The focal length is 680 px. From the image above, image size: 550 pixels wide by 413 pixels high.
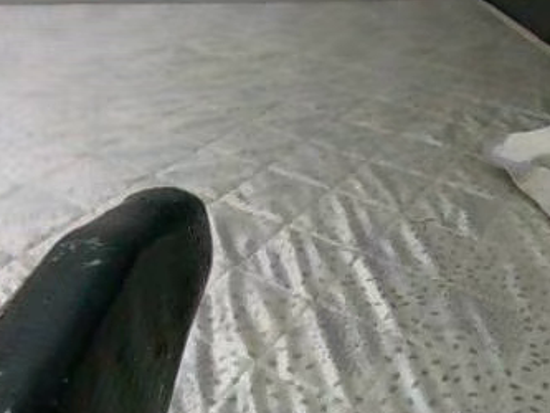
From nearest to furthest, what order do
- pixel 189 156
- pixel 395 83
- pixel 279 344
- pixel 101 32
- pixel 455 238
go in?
pixel 279 344 → pixel 455 238 → pixel 189 156 → pixel 395 83 → pixel 101 32

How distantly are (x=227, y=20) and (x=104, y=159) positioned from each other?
53.9cm

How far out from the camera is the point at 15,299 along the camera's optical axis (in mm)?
76

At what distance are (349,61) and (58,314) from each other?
112.1 centimetres

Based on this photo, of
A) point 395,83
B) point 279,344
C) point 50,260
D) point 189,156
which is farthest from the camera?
point 395,83

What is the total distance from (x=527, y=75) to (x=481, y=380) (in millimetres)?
726

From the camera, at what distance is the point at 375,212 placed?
2.560ft

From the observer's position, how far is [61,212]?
0.779 m

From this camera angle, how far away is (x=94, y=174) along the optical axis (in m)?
0.844

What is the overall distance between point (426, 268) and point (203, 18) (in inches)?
31.50

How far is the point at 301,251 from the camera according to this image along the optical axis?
2.356ft

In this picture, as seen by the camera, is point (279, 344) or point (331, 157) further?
point (331, 157)

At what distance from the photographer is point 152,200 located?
95 millimetres

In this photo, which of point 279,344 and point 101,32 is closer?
point 279,344

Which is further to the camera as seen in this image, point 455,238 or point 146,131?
point 146,131

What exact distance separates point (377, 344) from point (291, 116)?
0.455m

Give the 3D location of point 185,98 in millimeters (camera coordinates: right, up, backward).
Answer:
(-128, 160, -1016)

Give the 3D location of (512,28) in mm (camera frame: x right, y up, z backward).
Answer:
(491, 369, -1325)

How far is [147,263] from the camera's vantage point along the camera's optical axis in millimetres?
84

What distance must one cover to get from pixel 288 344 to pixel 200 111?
46.8 centimetres

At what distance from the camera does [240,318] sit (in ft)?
2.090

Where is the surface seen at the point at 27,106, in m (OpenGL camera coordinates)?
(-0.338, 0.140, -0.986)

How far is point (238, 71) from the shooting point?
3.617 feet
